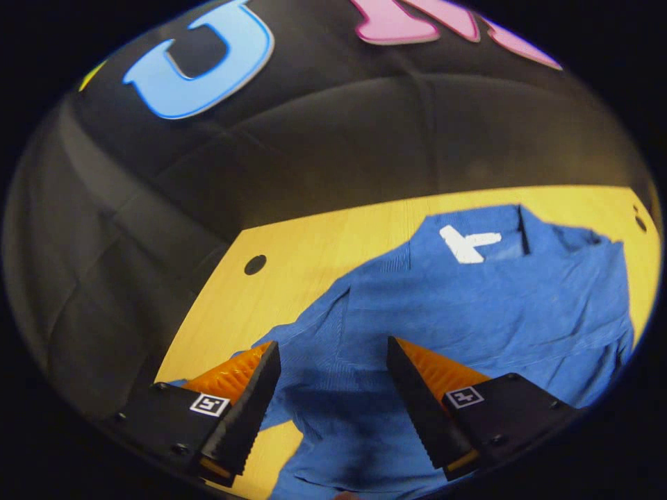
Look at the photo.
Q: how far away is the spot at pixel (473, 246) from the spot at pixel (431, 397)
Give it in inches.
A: Approx. 11.0in.
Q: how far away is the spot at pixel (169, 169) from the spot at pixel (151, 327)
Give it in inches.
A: Approx. 20.9in.
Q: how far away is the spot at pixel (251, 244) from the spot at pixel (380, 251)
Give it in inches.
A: Approx. 13.5in.
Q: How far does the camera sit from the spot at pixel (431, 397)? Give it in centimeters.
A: Approx. 7.0cm.
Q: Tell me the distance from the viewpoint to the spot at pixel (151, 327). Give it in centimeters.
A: Approx. 48.1cm.
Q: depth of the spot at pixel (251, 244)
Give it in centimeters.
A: Approx. 54.5cm.
